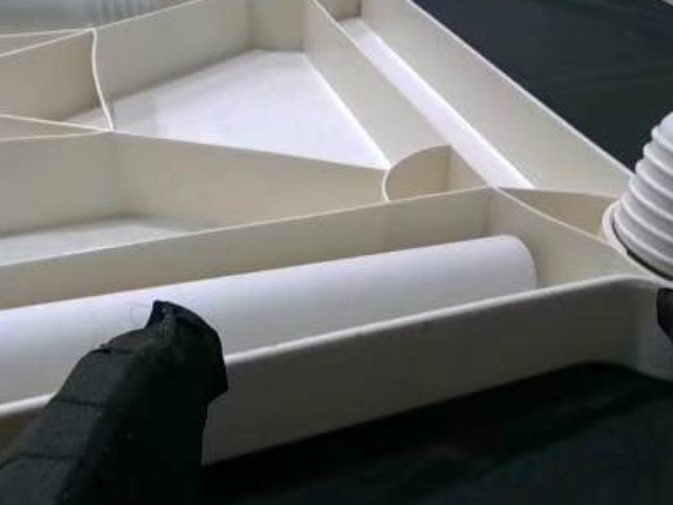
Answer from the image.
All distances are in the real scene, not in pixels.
### For the log: distance between the spot at <166, 187> and the spot at <387, 238>? Round it.
The distance separating the spot at <166, 187> and the spot at <387, 238> is roughly 3 inches.

### Is the spot at <648, 23> set back farther from the camera than the spot at <387, 238>? Answer yes or no.
Yes

### Tell me the distance from the viewpoint to the spot at <166, 187>. Round it.
The estimated depth of the spot at <166, 187> from the camera is 10 inches.

### The spot at <101, 456> vs the spot at <101, 31>: is the first one farther from the camera? Answer yes or no.
No

### Distance of the spot at <101, 456> relative to the spot at <101, 31>? Round it.
The estimated distance from the spot at <101, 456> to the spot at <101, 31> is 12 inches.

### Tell me the distance from the viewpoint to the spot at <649, 401>. Round it.
The camera's distance to the spot at <649, 401> comes out to 8 inches.

